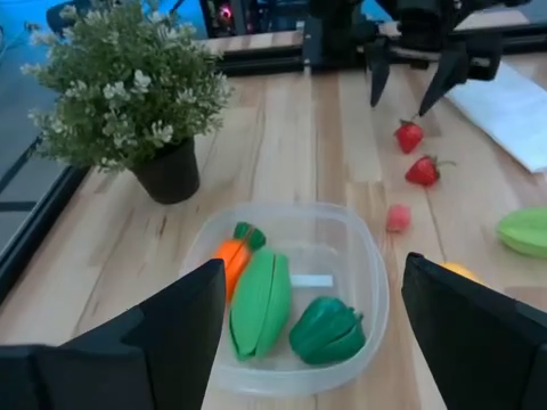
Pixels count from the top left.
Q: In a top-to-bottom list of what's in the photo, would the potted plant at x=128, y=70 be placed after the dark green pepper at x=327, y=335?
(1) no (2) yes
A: (1)
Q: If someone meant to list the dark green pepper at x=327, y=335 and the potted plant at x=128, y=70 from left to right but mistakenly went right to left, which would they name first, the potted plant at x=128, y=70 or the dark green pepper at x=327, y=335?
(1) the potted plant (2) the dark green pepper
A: (2)
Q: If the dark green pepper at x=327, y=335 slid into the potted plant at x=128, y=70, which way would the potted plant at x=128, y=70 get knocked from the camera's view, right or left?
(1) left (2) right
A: (1)
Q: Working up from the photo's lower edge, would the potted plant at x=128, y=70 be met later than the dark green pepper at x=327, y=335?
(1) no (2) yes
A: (2)
